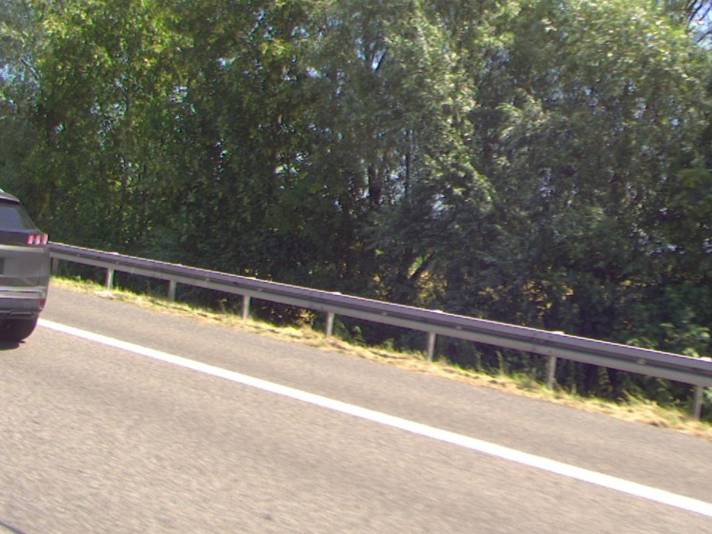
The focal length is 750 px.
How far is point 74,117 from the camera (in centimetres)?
2424

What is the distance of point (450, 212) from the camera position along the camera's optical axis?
14.3 meters

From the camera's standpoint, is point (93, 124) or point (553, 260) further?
point (93, 124)

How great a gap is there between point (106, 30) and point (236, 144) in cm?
521

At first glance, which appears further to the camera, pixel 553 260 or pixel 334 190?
pixel 334 190

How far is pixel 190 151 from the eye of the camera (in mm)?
19308

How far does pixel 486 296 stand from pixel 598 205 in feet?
9.20

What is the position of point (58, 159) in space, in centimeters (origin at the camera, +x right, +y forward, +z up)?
(-816, 2231, 289)

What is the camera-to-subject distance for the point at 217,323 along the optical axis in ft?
42.2

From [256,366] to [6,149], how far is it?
1771 centimetres

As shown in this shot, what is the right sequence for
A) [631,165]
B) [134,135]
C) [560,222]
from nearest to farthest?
[631,165] < [560,222] < [134,135]

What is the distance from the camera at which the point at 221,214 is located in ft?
60.7

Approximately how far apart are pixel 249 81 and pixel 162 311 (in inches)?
263

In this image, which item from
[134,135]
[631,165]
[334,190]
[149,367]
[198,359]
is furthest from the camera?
[134,135]

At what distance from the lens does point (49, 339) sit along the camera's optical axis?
26.5ft

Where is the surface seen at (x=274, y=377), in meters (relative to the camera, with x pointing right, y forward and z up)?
(-0.88, 8.56, -1.18)

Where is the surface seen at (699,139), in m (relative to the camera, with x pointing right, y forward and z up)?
(5.78, 11.90, 2.07)

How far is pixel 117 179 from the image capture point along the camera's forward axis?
21726 millimetres

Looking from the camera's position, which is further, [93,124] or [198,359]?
[93,124]

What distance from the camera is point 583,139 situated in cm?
1285

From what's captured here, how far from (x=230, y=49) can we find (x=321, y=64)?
182 inches

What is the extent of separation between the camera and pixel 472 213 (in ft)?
47.5

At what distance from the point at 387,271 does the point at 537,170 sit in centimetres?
395
